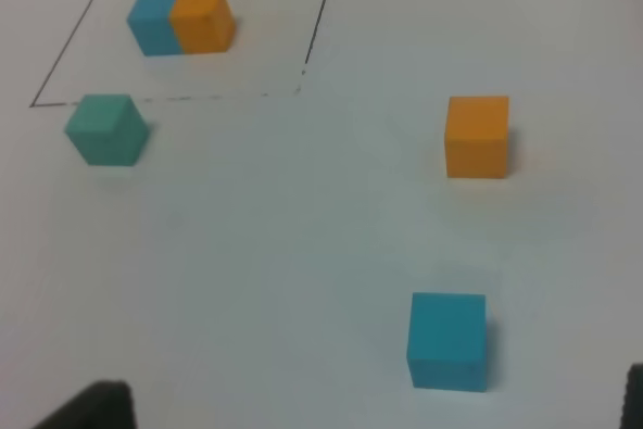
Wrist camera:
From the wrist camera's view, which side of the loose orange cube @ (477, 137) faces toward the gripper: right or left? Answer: Left
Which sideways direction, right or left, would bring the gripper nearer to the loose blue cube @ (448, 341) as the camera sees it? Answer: Right
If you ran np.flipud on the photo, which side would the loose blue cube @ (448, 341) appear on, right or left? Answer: Right
